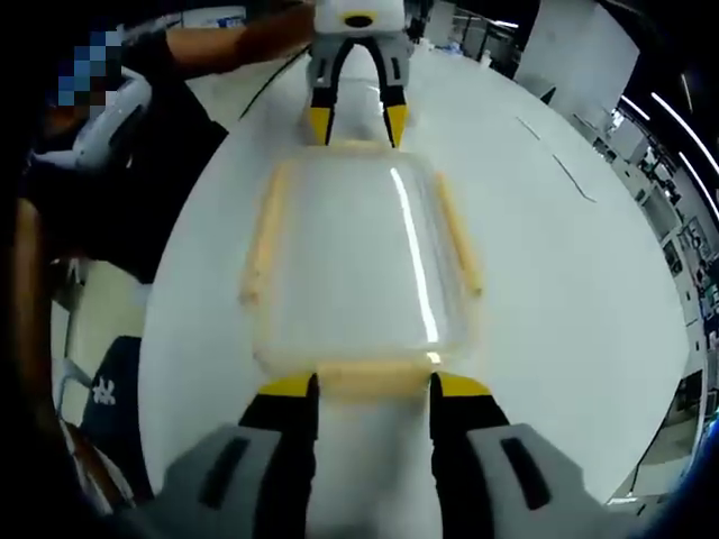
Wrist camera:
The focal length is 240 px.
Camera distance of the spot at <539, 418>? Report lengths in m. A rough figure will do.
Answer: 0.11 m
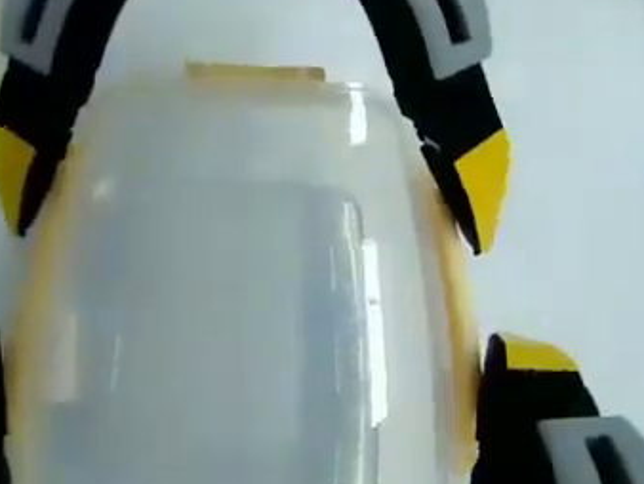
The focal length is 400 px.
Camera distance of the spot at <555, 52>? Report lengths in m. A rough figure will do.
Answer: 0.37 m
